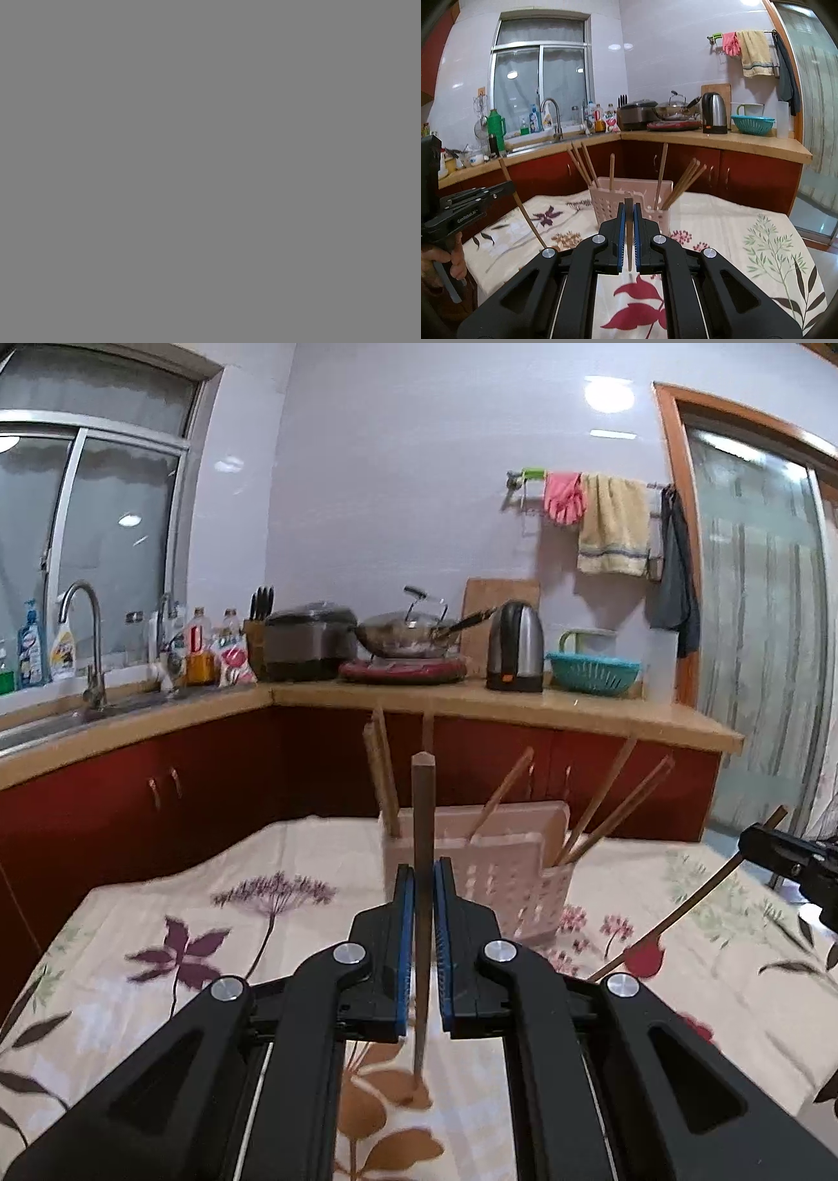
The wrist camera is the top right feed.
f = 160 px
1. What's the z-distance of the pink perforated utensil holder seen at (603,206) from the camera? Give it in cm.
36.1 cm or so.
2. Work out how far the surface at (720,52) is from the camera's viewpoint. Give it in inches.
It's 33.0 in away.
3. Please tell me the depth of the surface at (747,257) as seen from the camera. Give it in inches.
It's about 9.7 in away.
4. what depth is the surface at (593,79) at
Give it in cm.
Looks like 149.1 cm.
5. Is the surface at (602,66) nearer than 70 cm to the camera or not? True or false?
False
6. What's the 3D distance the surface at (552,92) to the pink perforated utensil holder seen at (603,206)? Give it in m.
The distance is about 1.588 m.
